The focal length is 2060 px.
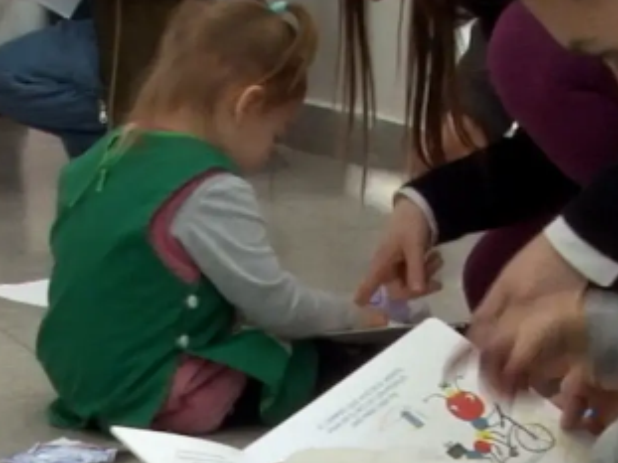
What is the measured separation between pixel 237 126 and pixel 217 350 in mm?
218

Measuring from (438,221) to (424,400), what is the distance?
0.42 metres

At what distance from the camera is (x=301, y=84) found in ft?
6.67

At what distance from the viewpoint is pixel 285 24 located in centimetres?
203

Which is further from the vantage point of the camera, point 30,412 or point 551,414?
point 30,412

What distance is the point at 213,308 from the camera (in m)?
1.96

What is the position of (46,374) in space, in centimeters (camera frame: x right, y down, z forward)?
(-26, 14, 207)

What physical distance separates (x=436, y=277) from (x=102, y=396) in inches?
15.7

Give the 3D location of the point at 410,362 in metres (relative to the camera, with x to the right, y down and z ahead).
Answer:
(0.06, 0.08, 1.29)

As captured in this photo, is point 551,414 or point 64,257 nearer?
point 551,414

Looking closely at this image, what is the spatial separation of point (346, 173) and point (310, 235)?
0.42m

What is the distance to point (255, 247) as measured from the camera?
1.92 meters

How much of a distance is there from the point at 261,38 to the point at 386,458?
1.18 m

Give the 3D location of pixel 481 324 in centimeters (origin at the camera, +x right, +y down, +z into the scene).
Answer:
(11, 6, 130)

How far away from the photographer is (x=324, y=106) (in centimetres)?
363

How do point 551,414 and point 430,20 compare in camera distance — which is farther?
point 430,20

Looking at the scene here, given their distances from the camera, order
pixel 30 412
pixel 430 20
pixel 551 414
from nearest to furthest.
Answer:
pixel 551 414 < pixel 430 20 < pixel 30 412

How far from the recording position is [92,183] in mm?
1985

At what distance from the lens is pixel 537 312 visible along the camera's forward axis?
3.89 ft

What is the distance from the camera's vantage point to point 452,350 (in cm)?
129

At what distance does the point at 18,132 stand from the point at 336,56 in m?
0.81

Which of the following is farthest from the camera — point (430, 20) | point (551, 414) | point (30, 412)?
point (30, 412)

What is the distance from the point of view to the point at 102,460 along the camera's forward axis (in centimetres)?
184
